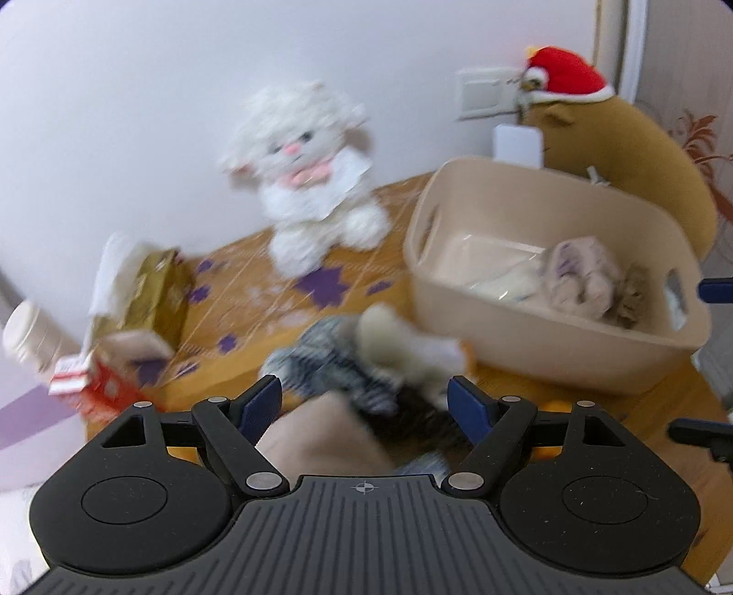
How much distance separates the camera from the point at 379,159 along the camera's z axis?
50.7 centimetres

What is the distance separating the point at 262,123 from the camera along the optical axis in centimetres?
31.0

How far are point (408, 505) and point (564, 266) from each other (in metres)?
0.371

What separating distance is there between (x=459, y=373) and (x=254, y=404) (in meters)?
0.194

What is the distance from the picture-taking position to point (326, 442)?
7.19 inches

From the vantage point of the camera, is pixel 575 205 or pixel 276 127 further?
pixel 575 205

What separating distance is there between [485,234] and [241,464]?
0.420 m

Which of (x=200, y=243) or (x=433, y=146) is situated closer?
(x=200, y=243)

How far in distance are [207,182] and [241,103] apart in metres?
0.118

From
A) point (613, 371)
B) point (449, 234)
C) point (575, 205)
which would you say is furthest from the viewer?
point (449, 234)

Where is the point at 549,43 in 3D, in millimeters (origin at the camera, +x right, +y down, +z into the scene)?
(343, -477, 438)

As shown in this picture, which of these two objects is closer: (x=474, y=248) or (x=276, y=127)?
(x=276, y=127)

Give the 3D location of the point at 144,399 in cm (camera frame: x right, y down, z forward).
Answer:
(-22.9, 10.6, 28.9)

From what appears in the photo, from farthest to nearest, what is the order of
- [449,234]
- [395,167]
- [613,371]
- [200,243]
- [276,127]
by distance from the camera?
[395,167]
[200,243]
[449,234]
[276,127]
[613,371]

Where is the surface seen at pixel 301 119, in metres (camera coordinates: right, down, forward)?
(-0.067, -0.185, 0.316)

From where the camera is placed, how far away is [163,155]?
13.95 inches

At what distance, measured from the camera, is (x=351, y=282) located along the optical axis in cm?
41.6

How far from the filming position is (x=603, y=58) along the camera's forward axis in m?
0.480

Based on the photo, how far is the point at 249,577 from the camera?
0.035m

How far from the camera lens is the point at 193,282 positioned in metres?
0.442

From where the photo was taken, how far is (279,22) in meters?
0.299

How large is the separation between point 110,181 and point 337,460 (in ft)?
1.414

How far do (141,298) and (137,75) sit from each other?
0.272m
